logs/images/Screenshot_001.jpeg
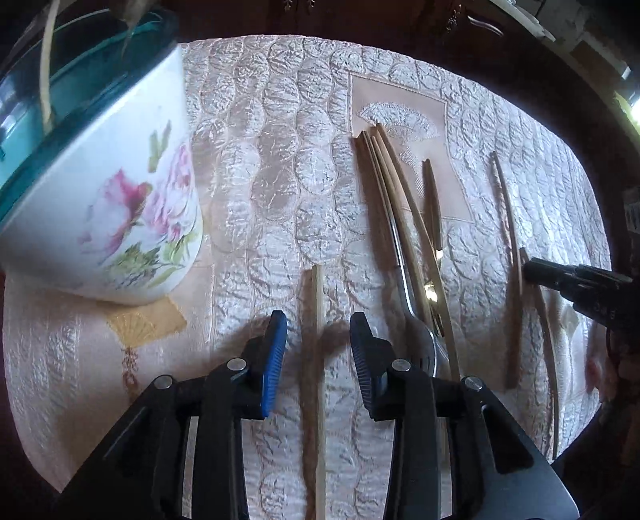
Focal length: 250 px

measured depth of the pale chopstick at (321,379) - 11.9 cm.
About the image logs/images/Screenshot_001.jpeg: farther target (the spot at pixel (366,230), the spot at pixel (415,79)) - The spot at pixel (415,79).
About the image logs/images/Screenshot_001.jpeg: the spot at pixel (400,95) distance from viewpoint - 18.1 cm.
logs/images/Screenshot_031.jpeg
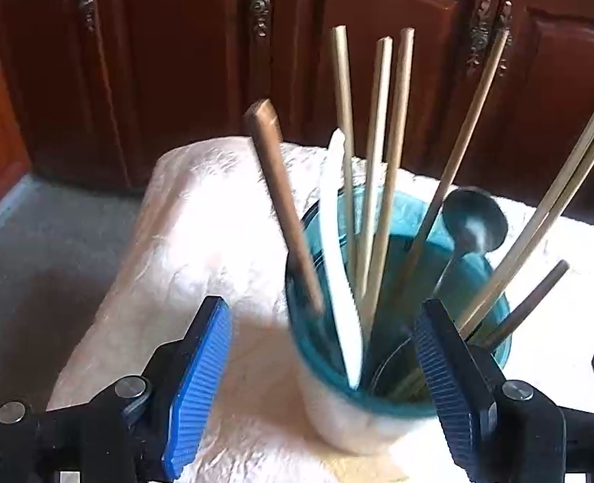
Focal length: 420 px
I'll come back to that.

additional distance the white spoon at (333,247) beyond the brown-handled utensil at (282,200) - 4.1 cm.
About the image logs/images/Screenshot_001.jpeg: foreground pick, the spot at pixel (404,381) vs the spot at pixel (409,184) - The spot at pixel (404,381).
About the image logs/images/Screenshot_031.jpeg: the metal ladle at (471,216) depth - 20.4 cm.
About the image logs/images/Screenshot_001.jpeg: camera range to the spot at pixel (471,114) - 18.8 cm.
